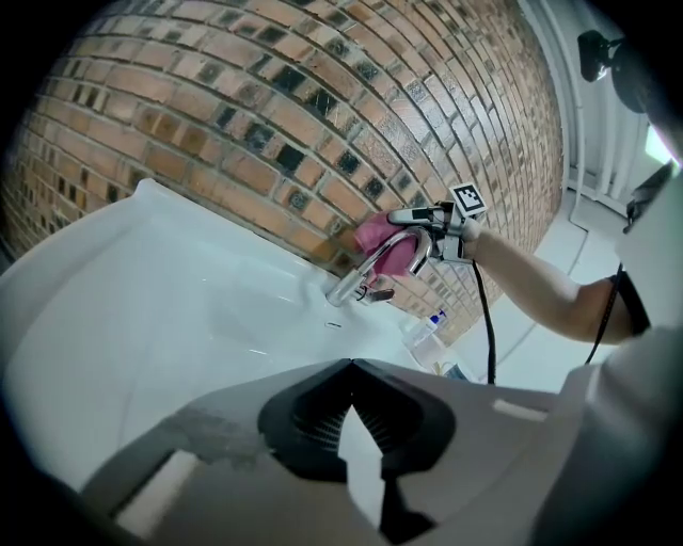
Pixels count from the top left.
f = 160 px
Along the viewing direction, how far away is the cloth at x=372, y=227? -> Roughly 337 millimetres from the viewpoint.
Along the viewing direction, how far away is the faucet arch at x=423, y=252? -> Roughly 233 millimetres from the viewpoint.
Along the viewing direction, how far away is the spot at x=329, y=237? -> Roughly 387 millimetres from the viewpoint.
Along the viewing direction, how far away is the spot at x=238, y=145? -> Roughly 217 millimetres from the viewpoint.
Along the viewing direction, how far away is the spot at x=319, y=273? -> Roughly 418 millimetres from the viewpoint.
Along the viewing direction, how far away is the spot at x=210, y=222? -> Roughly 264 millimetres from the viewpoint.
